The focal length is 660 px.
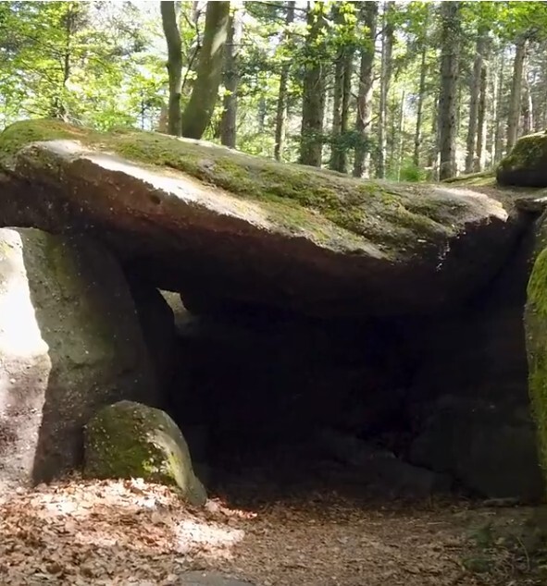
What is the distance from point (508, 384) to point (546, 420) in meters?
4.07

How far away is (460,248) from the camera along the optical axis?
8008mm

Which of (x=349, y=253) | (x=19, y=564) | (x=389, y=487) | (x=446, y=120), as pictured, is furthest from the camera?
(x=446, y=120)

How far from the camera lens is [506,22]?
15.1 metres

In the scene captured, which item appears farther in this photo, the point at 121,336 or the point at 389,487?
the point at 389,487

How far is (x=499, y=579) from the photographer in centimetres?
499

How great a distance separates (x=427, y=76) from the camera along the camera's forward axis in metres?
28.0

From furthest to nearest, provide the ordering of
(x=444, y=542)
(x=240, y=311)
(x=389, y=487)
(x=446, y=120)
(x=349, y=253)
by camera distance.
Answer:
(x=446, y=120)
(x=240, y=311)
(x=389, y=487)
(x=349, y=253)
(x=444, y=542)

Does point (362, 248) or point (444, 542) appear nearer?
point (444, 542)

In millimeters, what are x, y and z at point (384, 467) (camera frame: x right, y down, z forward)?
(1623, 2549, 9680)

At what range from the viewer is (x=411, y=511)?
783 centimetres

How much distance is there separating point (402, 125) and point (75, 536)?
1402 inches

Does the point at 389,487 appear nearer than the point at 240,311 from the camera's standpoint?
Yes

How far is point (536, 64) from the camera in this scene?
1248 inches

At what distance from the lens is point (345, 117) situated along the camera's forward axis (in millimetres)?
18047

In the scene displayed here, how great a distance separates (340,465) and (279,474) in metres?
1.02

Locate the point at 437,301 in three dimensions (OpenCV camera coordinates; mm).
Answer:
(2220, 119, 8977)

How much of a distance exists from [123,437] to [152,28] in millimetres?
17063

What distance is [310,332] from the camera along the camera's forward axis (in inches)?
442

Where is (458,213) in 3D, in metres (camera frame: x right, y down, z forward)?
(2.20, -0.95, 7.89)

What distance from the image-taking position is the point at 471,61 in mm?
24438

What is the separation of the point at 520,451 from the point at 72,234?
20.1ft

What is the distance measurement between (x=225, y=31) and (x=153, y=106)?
8200 millimetres
